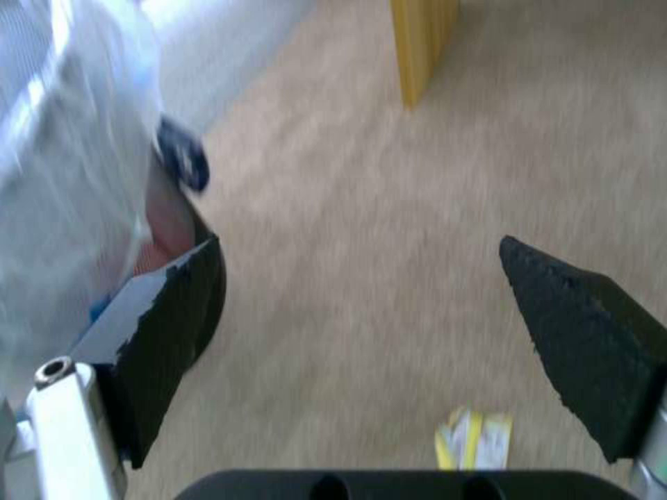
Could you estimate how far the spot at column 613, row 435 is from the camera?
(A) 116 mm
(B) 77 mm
B
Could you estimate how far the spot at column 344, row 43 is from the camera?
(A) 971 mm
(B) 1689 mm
A
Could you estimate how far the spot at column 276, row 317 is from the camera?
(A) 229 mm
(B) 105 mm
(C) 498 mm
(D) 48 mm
C
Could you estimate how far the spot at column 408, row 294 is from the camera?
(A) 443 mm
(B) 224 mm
A
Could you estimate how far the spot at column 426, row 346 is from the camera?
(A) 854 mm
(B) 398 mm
B
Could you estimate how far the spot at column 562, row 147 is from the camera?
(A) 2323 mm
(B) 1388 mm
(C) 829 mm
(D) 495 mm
D
